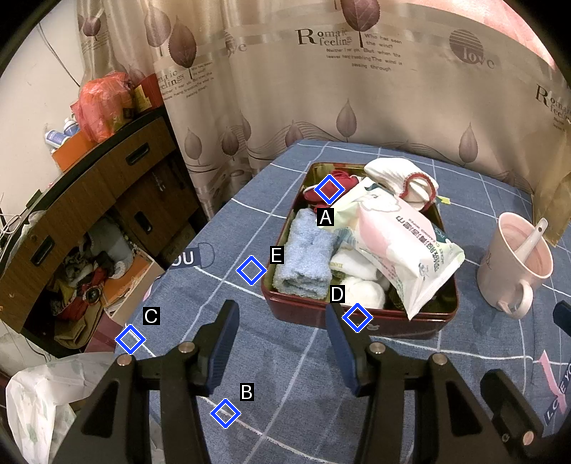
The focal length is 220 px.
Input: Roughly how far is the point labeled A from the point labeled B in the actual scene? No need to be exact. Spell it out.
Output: Ten inches.
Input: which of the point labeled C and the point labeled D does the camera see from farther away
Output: The point labeled C.
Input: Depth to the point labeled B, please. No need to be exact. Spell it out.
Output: Six inches.
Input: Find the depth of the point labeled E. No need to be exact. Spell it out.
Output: Ten inches.
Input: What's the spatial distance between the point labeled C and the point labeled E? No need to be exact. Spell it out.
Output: Seven inches.
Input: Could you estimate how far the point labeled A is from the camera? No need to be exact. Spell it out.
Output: Nine inches.
